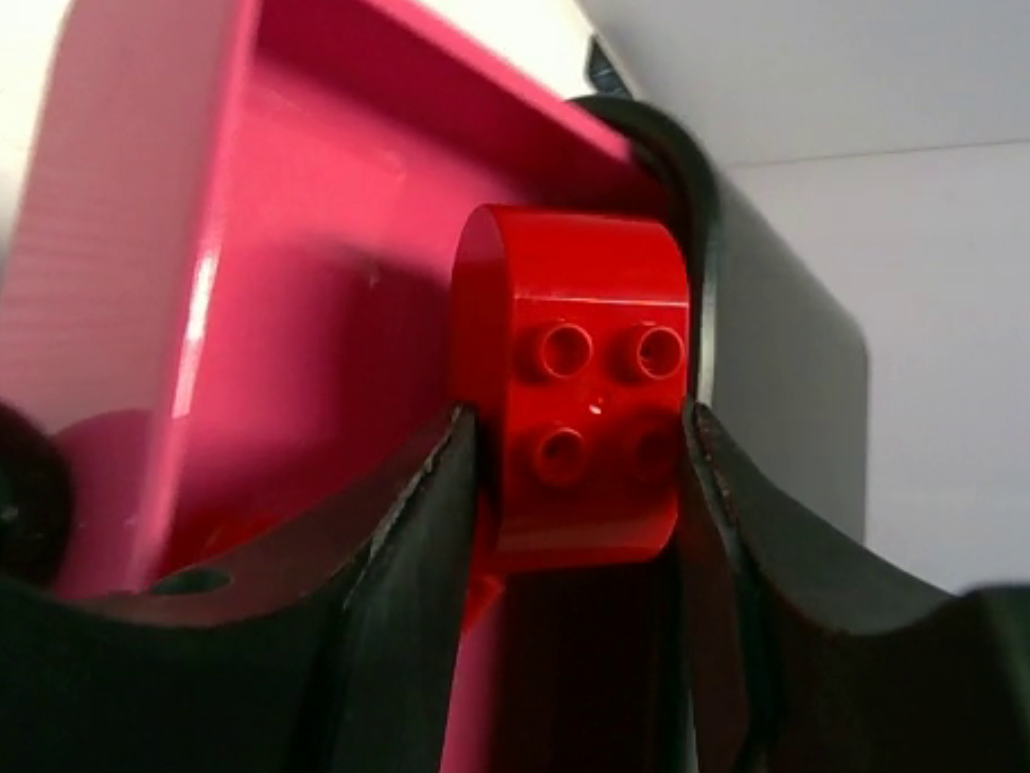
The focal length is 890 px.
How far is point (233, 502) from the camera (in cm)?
14.7
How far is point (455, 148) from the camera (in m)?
0.183
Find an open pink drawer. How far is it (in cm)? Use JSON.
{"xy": [276, 197], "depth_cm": 15.7}
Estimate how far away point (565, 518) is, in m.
0.135
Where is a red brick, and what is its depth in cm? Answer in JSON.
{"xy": [568, 389], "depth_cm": 13.5}
